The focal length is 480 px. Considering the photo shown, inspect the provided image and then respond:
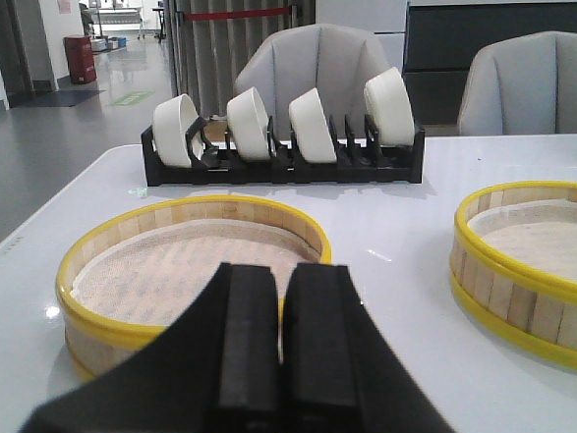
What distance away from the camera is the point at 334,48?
4.809 feet

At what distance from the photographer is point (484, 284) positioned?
0.398m

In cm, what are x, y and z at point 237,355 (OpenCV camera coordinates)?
(-0.9, 2.3, 8.3)

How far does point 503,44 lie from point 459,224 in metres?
0.788

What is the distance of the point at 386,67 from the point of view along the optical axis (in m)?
1.386

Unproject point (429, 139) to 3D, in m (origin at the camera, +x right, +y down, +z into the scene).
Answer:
(0.261, -0.143, 0.895)

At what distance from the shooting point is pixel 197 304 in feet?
0.313

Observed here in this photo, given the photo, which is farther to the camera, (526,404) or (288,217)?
(288,217)

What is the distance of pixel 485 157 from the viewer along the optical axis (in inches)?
31.47

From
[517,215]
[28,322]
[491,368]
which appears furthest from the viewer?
[517,215]

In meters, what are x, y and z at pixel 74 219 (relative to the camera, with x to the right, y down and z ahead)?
(-0.273, 0.003, 0.615)

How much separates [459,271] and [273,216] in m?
0.182

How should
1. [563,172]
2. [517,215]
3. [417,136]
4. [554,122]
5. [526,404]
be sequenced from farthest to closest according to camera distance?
[554,122], [563,172], [417,136], [517,215], [526,404]

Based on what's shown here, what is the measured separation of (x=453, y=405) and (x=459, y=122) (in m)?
0.750

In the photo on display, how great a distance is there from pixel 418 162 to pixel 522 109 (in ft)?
1.575

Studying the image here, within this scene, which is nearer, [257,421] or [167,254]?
[257,421]

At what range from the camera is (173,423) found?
0.063m

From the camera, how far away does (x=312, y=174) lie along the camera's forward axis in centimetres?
69.9

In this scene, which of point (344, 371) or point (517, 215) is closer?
point (344, 371)

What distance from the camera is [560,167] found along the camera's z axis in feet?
2.456

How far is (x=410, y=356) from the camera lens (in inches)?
14.92

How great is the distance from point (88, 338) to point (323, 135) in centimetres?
42.9

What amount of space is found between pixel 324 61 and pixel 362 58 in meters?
0.124
